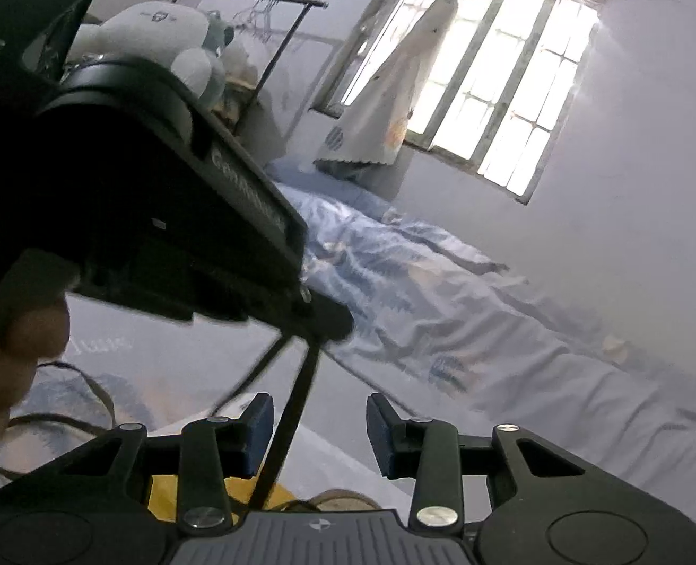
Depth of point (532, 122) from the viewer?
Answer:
138.4 centimeters
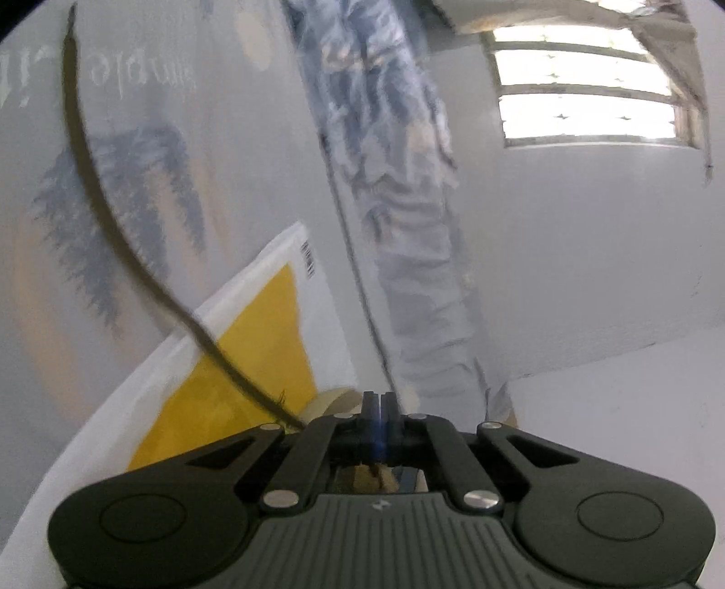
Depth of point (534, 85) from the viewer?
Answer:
112.6 centimeters
